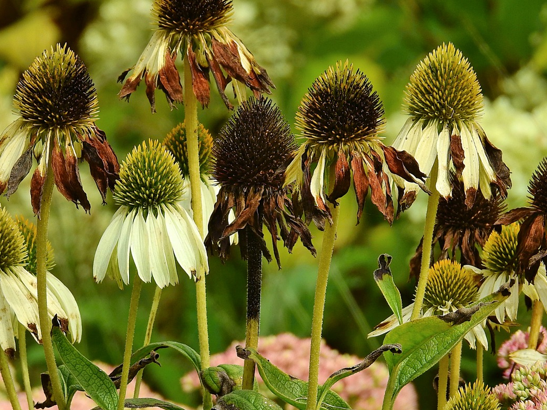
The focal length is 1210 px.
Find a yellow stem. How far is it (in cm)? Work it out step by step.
Pixel: (427, 243)
Edges: (416, 318), (436, 161)
Size in pixels = √((436 − 416)² + (318 − 161)²) = 158 px
Physical size ≈ 5.9 cm
Distance = focal length × physical size ÷ size in pixels = 1210 × 5.9 ÷ 158 = 45.2 cm
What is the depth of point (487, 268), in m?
0.509
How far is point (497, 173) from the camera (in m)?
0.459
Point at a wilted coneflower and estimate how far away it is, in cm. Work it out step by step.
Pixel: (254, 198)
Edges: (249, 389), (254, 98)
Size in pixels = √((254 − 249)² + (389 − 98)²) = 291 px
Physical size ≈ 11.1 cm
Distance = focal length × physical size ÷ size in pixels = 1210 × 11.1 ÷ 291 = 46.2 cm
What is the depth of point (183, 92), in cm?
47.1
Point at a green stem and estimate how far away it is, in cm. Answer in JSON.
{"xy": [199, 224], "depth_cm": 47.0}
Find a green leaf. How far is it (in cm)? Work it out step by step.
Pixel: (433, 339)
Edges: (390, 369), (508, 289)
Size in pixels = √((508 − 390)² + (369 − 289)²) = 143 px
Physical size ≈ 5.1 cm
Distance = focal length × physical size ÷ size in pixels = 1210 × 5.1 ÷ 143 = 43.2 cm
